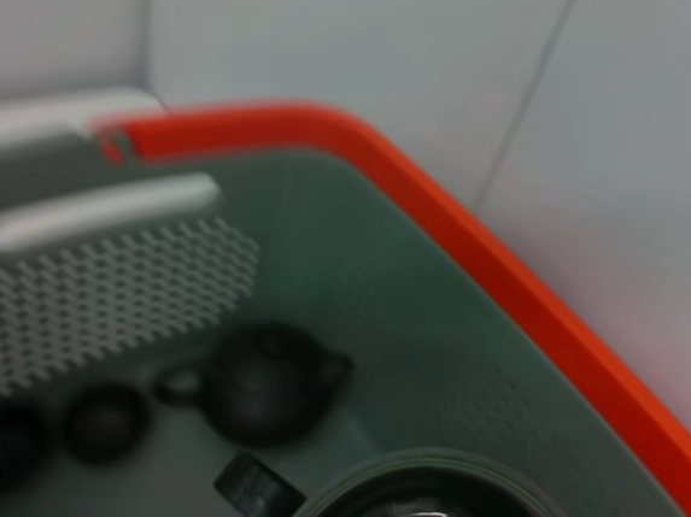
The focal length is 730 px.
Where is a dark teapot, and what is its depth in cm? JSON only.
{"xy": [269, 383], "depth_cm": 41.0}
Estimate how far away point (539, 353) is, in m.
0.32
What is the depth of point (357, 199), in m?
0.39
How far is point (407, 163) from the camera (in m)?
0.36
